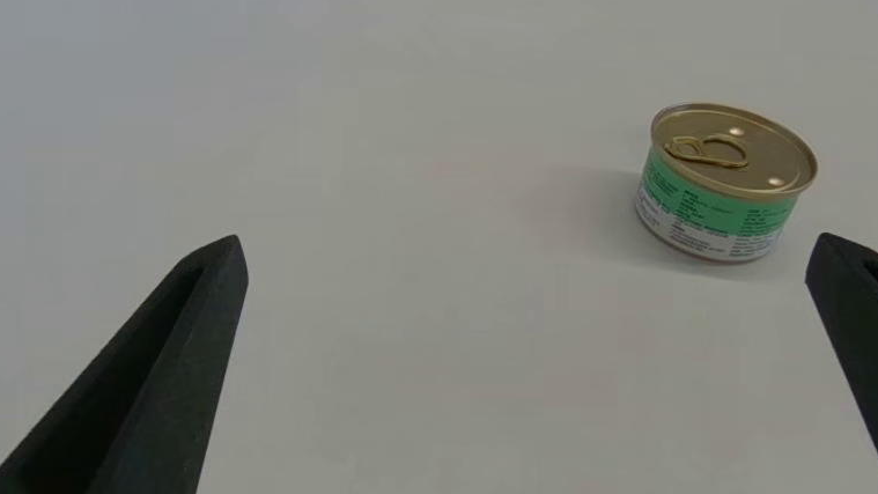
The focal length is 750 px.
**Question:** Can I get the width of the tin can located at (730, 182)?
**Answer:** 0.059m

